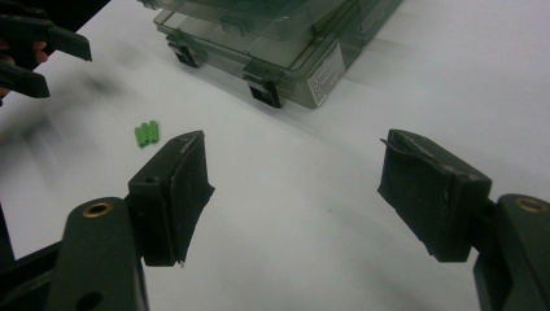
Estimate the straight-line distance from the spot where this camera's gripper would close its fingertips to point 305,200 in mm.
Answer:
59

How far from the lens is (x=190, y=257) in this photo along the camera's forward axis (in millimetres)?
178

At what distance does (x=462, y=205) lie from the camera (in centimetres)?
7.1

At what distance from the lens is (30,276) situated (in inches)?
2.42

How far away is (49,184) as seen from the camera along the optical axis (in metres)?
0.28

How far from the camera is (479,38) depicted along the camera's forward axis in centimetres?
17.9

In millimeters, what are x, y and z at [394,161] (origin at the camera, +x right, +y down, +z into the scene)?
(40, 2, 93)

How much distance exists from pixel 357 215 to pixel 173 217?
0.347 ft

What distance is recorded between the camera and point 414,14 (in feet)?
0.69

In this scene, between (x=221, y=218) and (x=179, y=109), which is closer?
(x=221, y=218)

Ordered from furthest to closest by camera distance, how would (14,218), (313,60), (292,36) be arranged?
(14,218) > (313,60) > (292,36)

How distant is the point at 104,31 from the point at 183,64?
0.23m

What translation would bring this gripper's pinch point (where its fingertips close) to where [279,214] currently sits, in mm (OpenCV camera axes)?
(-6, 29, 57)

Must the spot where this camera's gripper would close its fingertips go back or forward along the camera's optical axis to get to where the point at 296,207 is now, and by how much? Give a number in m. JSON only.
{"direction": "forward", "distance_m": 0.054}

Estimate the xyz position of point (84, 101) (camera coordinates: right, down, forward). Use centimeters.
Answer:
(-23.2, -6.6, 34.2)

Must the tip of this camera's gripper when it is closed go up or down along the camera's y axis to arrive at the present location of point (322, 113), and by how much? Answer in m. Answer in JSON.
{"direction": "up", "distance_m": 0.036}

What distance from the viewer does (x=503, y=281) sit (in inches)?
2.42

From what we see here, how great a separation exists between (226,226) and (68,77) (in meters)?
0.38

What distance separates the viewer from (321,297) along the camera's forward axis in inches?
5.42

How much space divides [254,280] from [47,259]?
0.11 metres

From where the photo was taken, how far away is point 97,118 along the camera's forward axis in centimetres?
31.0

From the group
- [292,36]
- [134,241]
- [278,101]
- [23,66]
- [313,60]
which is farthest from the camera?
[23,66]

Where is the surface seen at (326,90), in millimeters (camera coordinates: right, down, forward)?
(36, -45, 196)

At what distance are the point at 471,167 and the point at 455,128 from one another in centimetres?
9.7

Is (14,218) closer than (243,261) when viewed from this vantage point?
No

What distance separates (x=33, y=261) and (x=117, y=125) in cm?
25.7
